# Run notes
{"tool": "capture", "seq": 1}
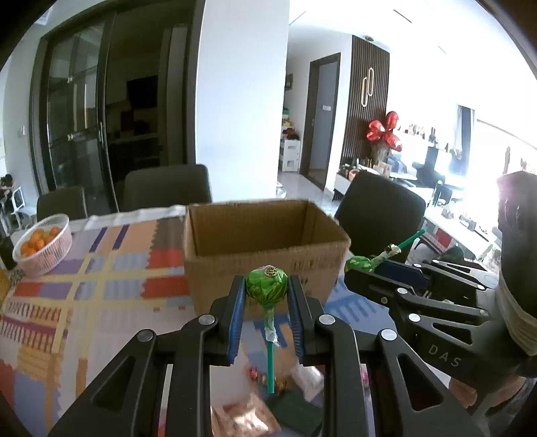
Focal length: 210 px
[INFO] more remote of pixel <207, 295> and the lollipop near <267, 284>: Pixel <207, 295>
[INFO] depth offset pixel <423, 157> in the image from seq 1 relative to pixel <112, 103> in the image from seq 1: 49.9 cm
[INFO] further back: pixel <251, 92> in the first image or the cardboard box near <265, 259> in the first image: Pixel <251, 92> in the first image
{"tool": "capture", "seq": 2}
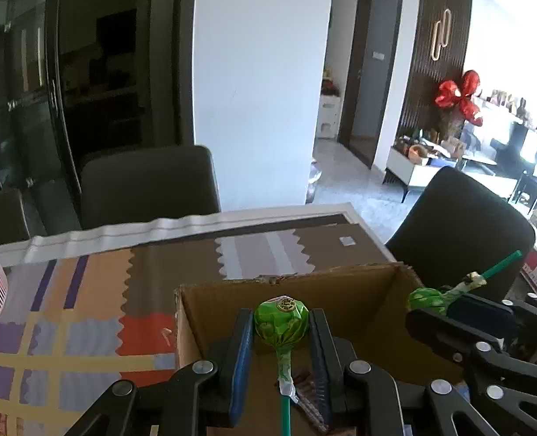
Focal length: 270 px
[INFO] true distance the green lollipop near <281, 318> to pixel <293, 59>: 124.9 cm
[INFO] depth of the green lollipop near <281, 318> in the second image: 10.5 cm
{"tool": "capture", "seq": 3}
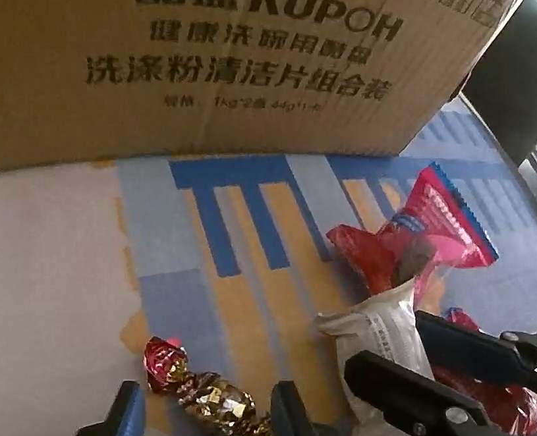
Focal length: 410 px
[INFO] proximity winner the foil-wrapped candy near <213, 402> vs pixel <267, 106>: The foil-wrapped candy near <213, 402>
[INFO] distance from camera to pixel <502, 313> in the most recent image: 20.7 cm
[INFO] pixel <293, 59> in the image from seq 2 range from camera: 108.0 cm
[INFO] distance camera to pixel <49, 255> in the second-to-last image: 44.6 cm
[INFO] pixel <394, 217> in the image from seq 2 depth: 199.4 cm
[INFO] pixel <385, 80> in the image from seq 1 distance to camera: 186.6 cm
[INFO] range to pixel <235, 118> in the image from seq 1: 121.9 cm
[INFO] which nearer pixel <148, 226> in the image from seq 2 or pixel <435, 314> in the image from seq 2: Pixel <435, 314> in the image from seq 2
